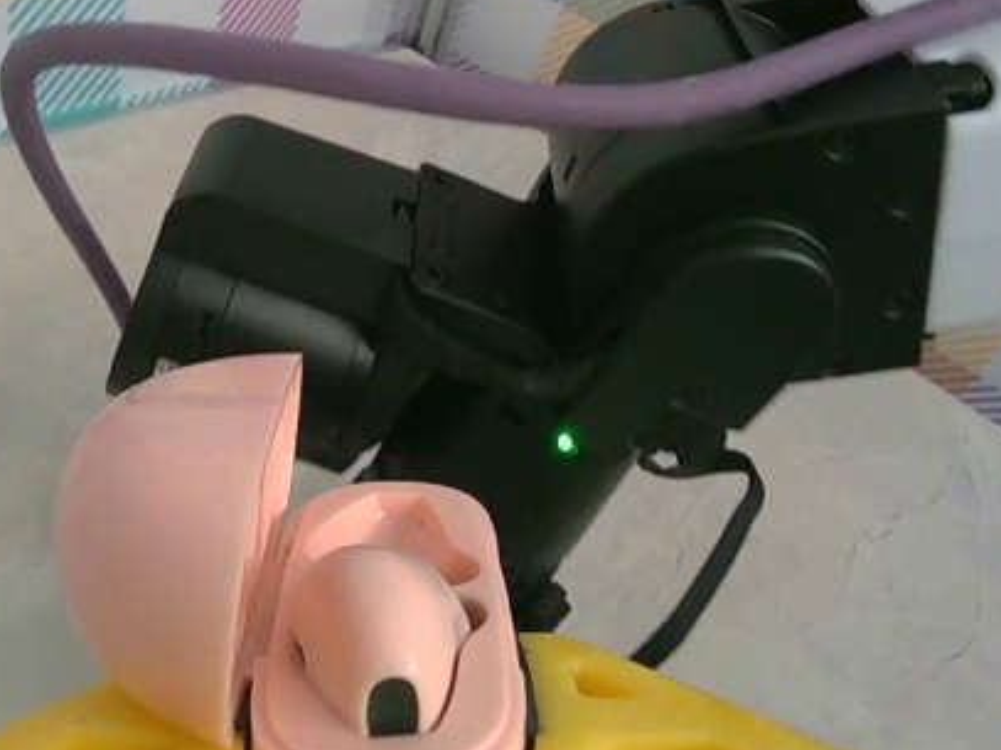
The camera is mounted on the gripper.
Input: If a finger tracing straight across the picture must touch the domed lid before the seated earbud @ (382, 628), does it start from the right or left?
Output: left
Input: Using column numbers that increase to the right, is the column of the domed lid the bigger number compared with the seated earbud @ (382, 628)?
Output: no
